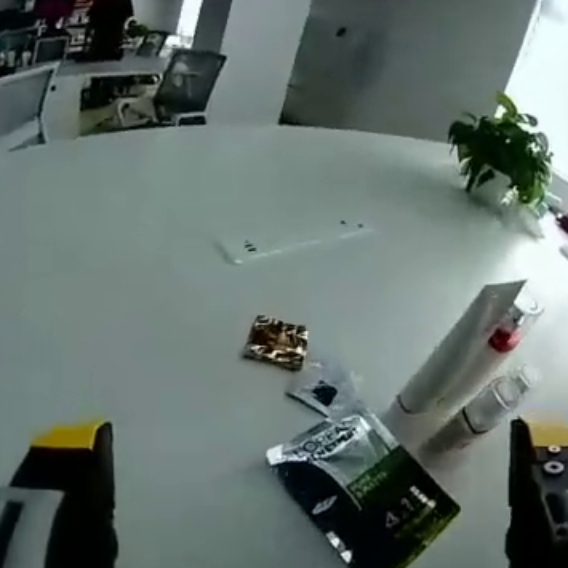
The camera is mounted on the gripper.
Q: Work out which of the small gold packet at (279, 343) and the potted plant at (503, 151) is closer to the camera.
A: small gold packet
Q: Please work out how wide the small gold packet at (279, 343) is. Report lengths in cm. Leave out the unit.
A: 6.3
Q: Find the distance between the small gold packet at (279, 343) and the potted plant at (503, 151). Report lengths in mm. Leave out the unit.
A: 871
